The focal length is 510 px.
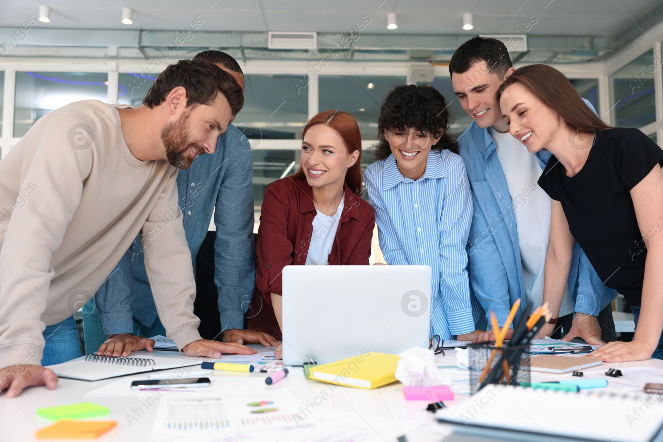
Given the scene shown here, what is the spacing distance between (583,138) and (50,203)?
1755mm

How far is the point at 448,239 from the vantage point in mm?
2260

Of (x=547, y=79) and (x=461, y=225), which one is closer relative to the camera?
(x=547, y=79)

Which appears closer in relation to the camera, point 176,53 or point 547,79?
point 547,79

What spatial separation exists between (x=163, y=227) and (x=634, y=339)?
5.16 ft

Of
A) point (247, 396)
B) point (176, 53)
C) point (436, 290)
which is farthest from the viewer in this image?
point (176, 53)

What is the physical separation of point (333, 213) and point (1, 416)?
63.2 inches

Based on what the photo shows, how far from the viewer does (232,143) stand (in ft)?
7.59

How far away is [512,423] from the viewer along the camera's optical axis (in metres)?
0.75

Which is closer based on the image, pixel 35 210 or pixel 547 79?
pixel 35 210

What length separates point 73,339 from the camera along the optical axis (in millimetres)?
1755

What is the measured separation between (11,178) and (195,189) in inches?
33.3

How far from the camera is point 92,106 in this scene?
162 cm

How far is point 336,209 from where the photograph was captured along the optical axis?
233 cm

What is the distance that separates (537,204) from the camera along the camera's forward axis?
233cm

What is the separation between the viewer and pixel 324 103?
266 inches

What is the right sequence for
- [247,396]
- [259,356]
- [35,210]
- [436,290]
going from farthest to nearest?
[436,290], [259,356], [35,210], [247,396]

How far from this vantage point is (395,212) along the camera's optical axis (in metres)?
2.34

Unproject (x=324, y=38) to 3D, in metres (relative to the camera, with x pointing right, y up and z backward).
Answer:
(-0.09, 2.16, -6.00)

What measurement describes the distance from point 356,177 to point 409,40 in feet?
13.6

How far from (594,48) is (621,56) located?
415mm

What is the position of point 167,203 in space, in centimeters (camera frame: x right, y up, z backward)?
(-60, 7, -185)

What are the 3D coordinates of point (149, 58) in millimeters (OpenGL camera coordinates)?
(-2292, 2042, -6373)
